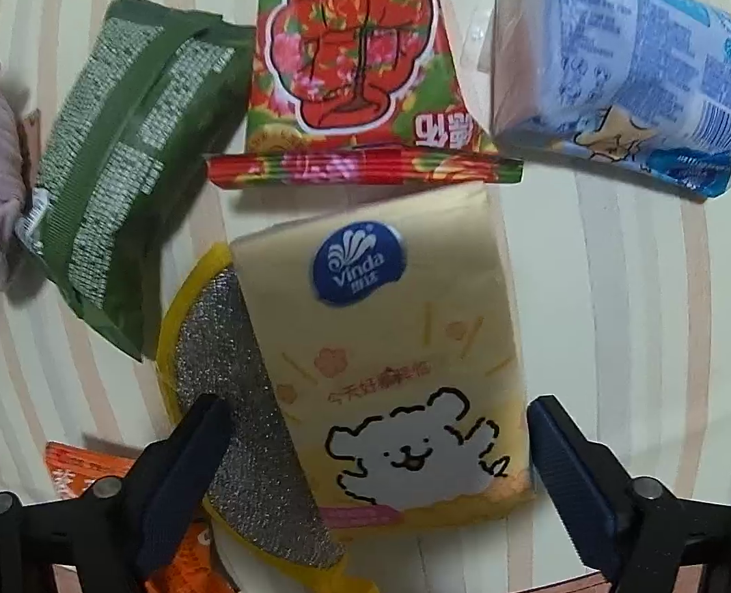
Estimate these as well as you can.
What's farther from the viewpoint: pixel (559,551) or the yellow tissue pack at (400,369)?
pixel (559,551)
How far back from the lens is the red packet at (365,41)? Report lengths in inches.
around 3.8 in
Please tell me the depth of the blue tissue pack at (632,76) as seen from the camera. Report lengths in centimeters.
around 8.0 cm
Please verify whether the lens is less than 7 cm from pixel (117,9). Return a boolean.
false
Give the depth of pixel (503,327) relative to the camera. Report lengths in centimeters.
around 9.2 cm
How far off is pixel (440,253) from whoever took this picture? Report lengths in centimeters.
around 8.8 cm
